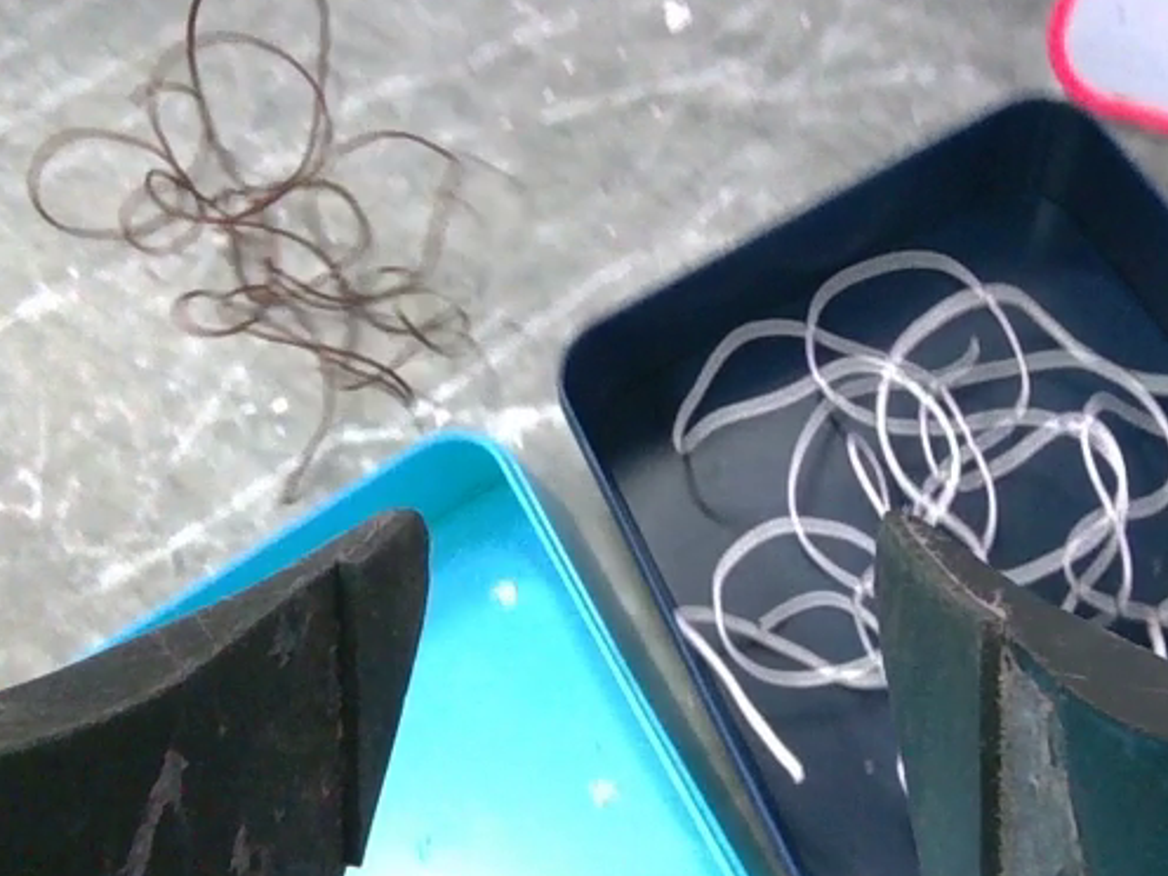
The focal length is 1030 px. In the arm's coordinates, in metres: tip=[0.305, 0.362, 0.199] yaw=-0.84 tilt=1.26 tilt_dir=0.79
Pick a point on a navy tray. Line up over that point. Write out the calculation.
Navy tray: pixel (1025, 198)
Where the gripper would land: (774, 691)
Gap right in the image ≈ 0.093 m
Gap up in the image ≈ 0.165 m
Image right, in the arm's axes = (cos(yaw), sin(yaw)) = (cos(-0.84), sin(-0.84)) = (0.667, -0.745)
Image up, in the arm's axes = (-sin(yaw), cos(yaw)) = (0.745, 0.667)
Move = gap right · image right + gap up · image up = 0.093 · (0.667, -0.745) + 0.165 · (0.745, 0.667) = (0.185, 0.041) m
Goal = tip + move = (0.305, 0.362) + (0.185, 0.041) = (0.490, 0.403) m
Distance to move = √(0.185² + 0.041²) = 0.189 m
Lined up already (within 0.02 m)? 0.189 ≥ 0.02, so no
